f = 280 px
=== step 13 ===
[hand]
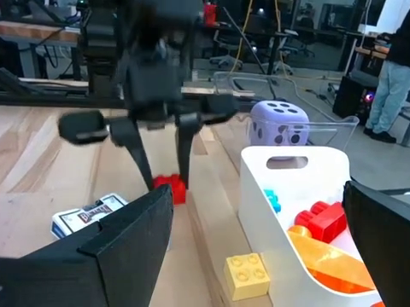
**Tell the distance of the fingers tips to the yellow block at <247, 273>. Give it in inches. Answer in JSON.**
{"value_in": 6.2}

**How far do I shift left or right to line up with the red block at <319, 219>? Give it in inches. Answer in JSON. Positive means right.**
{"right_in": 2.9}

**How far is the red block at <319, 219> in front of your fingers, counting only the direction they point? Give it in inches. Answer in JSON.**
{"value_in": 6.2}

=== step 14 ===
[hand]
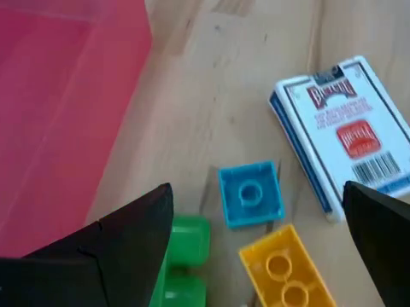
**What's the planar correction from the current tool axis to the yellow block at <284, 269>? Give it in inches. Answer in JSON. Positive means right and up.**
{"right_in": 0.5, "up_in": -1.9}

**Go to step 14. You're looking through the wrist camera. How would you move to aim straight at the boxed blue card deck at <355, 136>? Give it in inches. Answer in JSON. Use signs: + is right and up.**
{"right_in": 2.3, "up_in": 0.3}

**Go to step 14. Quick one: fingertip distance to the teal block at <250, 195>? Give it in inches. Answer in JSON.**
{"value_in": 1.7}

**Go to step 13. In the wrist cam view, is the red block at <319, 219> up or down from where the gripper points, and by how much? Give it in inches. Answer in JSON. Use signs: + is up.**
{"up_in": -4.5}

